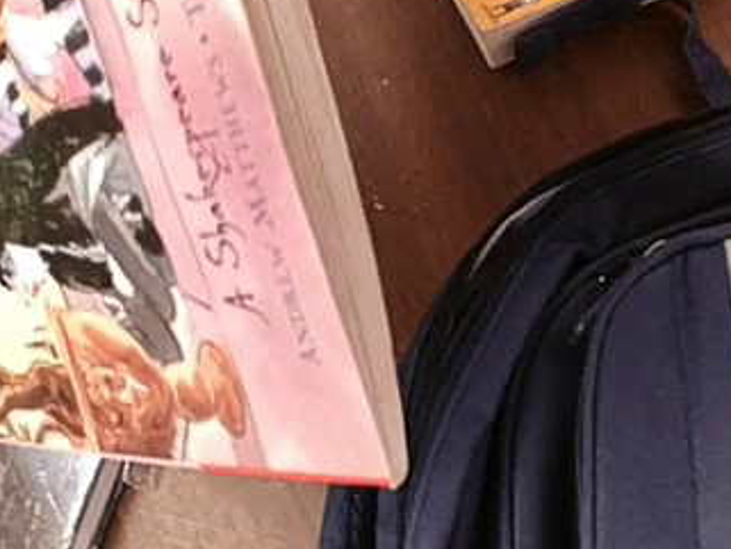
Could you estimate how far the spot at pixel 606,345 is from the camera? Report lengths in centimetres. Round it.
22 centimetres.

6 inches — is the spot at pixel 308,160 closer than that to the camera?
Yes.

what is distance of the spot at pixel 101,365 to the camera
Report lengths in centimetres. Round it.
16 centimetres.

